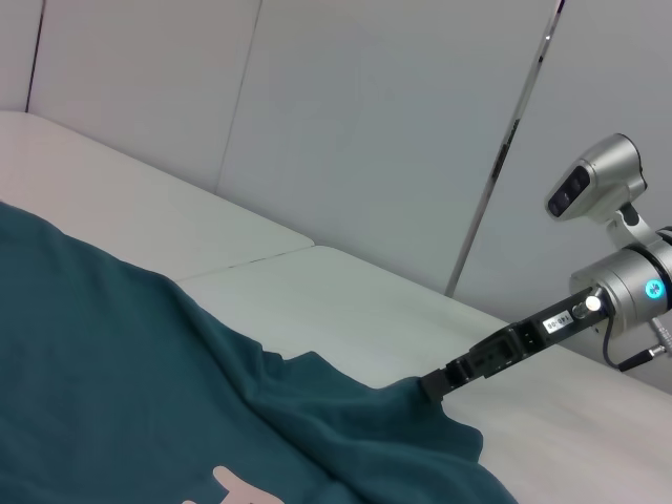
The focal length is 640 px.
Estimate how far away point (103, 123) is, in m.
1.034
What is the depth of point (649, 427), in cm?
61.2
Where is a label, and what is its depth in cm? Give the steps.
Position in the image: (563, 319)
Opposite edges: (545, 328), (570, 315)
Apparent span = √((570 − 545)² + (328 − 315)²) = 28 px
True span ≈ 2.0 cm
Distance from the camera = focal length × true span / apparent span = 640 × 2.0 / 28 = 45.7 cm
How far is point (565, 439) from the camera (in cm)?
53.8
